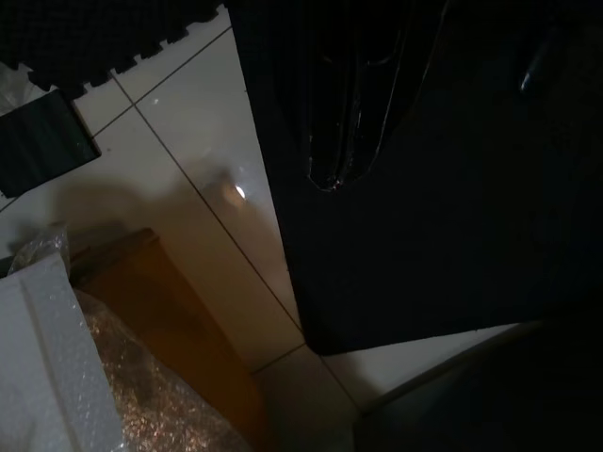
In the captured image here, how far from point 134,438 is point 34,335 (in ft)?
0.46

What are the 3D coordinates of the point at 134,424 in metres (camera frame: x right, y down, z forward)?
(-0.168, 0.195, 0.373)

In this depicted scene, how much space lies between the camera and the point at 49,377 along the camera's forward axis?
0.35 metres

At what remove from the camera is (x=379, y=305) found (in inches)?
29.47

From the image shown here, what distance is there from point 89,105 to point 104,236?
0.24 metres

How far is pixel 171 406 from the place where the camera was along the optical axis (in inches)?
16.90

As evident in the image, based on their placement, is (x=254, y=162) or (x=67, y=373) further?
(x=254, y=162)

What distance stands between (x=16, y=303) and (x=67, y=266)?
55 mm

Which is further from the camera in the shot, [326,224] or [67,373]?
[326,224]

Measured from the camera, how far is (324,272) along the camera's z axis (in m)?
0.73

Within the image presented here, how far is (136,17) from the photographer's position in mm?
569

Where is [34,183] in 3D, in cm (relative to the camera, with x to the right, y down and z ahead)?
(-49.2, -8.8, 68.7)

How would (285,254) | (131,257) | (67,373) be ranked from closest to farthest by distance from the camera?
1. (67,373)
2. (131,257)
3. (285,254)

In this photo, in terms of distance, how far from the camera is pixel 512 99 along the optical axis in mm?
624

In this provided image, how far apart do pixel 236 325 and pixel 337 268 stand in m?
0.24

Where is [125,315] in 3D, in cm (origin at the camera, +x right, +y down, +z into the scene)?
(-21.3, 10.3, 45.3)

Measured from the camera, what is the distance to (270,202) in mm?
698

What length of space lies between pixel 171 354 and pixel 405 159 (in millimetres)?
489

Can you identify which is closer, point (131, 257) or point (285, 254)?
point (131, 257)

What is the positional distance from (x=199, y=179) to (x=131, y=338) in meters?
0.34

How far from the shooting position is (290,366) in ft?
2.62

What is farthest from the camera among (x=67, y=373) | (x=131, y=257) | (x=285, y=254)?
(x=285, y=254)

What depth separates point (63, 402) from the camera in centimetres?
34.9
